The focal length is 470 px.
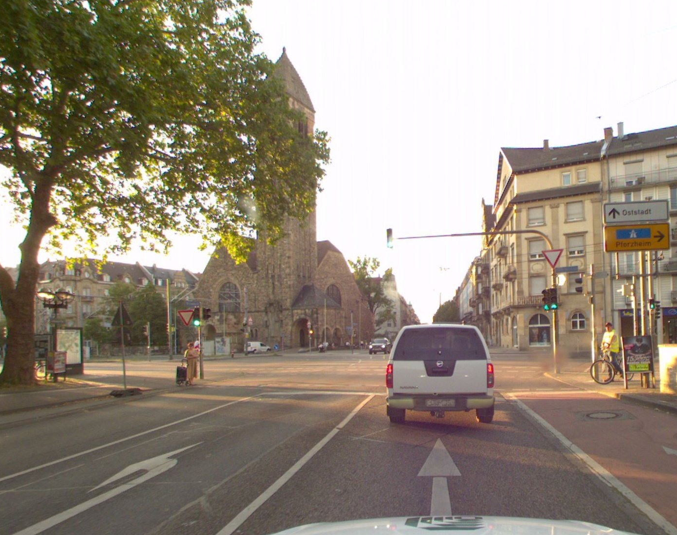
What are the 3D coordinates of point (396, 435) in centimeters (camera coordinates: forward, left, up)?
(706, -90, -256)

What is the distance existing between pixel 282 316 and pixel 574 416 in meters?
72.9

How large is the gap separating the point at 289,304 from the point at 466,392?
7253cm

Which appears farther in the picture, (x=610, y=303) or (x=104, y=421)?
(x=610, y=303)

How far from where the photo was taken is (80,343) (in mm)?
27320

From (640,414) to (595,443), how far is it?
91.0 inches

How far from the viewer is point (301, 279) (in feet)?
268

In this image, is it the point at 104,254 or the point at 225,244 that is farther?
the point at 104,254

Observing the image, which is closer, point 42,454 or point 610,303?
point 42,454

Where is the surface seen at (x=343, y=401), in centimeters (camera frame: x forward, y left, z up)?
(1094, -15, -307)

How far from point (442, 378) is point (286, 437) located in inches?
101

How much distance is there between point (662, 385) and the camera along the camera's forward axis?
868 cm

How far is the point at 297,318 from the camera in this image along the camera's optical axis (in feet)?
254

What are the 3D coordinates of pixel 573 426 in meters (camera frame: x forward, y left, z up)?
(6.86, -3.79, -2.51)

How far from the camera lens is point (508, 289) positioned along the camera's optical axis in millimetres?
53370

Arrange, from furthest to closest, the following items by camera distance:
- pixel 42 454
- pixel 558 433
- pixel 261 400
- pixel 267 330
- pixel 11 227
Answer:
pixel 267 330, pixel 11 227, pixel 261 400, pixel 42 454, pixel 558 433

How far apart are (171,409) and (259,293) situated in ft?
233

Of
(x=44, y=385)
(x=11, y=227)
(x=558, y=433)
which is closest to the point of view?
(x=558, y=433)

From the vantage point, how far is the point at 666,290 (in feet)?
127

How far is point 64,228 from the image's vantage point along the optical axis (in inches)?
1017

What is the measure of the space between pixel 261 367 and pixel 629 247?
23.7m

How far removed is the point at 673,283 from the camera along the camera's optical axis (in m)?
38.5

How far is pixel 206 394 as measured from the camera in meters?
15.4
